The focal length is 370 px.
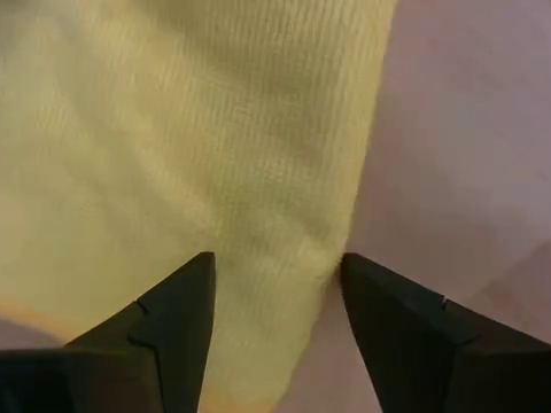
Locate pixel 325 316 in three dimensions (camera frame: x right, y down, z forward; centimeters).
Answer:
(1.5, 3.2, 11.1)

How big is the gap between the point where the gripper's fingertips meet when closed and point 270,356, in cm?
2.7

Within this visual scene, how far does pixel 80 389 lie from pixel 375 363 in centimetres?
7.0

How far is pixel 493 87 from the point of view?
102mm

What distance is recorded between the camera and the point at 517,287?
0.10 metres

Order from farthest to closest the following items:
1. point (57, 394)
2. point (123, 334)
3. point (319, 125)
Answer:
1. point (319, 125)
2. point (123, 334)
3. point (57, 394)

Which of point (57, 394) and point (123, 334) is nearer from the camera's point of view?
point (57, 394)

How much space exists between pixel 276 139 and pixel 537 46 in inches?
2.82

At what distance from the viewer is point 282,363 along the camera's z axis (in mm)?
112

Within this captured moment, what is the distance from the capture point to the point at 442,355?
0.06 meters

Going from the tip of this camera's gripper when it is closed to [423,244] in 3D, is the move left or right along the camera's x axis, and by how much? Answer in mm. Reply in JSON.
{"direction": "right", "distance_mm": 37}

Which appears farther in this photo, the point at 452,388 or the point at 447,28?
the point at 447,28

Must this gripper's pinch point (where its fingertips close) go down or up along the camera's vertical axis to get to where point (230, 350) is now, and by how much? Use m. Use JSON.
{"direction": "down", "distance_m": 0.025}

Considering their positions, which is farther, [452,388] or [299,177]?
[299,177]

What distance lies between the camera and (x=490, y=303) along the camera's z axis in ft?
0.35

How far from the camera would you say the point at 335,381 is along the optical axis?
11.2 cm

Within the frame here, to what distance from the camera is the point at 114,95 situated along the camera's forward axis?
0.11m

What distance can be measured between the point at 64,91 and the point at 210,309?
84mm

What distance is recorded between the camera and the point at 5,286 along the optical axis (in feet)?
0.41

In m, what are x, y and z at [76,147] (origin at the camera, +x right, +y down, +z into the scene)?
(-0.064, -0.019, 0.116)

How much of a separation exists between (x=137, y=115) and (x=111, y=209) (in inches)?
1.21

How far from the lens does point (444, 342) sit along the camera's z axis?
6.3 cm

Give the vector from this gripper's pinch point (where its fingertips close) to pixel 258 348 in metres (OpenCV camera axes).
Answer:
(-0.009, 0.024, 0.001)

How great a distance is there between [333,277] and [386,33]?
6.7 centimetres

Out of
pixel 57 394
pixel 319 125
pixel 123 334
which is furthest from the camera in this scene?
pixel 319 125

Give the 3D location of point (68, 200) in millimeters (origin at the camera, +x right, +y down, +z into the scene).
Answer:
(-68, -2, 119)

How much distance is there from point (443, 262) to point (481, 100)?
0.04 metres
